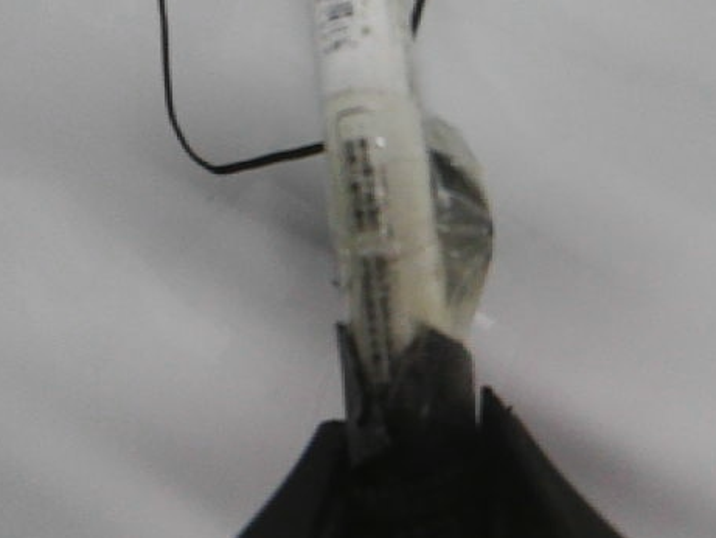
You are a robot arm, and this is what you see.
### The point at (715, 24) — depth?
Depth: 120 mm.

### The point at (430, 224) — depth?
Depth: 115 mm.

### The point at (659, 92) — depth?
Depth: 130 mm.

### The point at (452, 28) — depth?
Depth: 141 mm.

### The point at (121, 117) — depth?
Depth: 189 mm.

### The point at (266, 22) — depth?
Depth: 158 mm.

